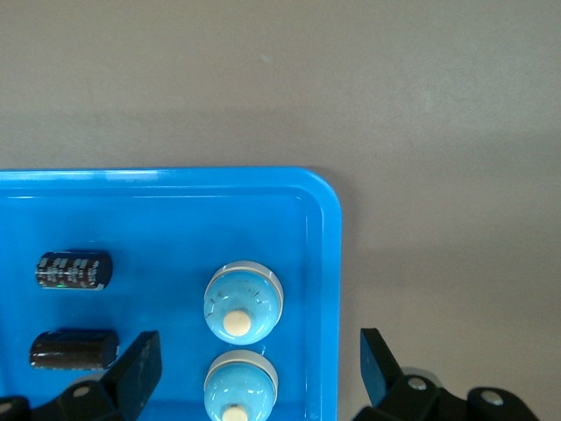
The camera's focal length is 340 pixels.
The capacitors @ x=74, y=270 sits 25.7 centimeters from the camera.
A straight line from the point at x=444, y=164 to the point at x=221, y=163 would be 17.3 centimeters long.
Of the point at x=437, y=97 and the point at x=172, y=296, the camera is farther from the point at x=172, y=296.
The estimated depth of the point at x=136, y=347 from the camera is 13.1 centimeters.
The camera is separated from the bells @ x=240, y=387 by 26.9 centimeters.
